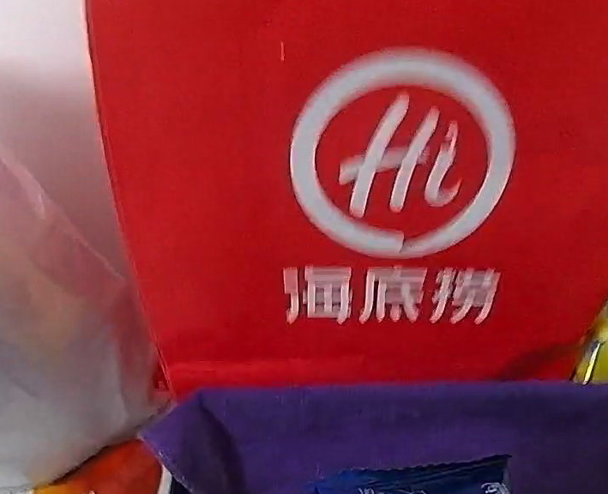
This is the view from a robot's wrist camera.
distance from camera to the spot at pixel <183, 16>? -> around 16.6 centimeters
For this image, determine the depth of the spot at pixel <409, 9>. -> around 16.4 centimeters
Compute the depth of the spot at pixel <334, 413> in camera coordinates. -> around 25.5 centimeters
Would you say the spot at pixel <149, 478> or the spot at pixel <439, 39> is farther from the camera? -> the spot at pixel <149, 478>
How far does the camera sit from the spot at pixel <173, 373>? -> around 25.8 centimeters
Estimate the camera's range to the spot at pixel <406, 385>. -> around 25.5 centimeters
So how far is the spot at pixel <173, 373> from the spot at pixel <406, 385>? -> around 12.0 centimeters
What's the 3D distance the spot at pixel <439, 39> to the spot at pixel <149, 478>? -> around 24.7 centimeters
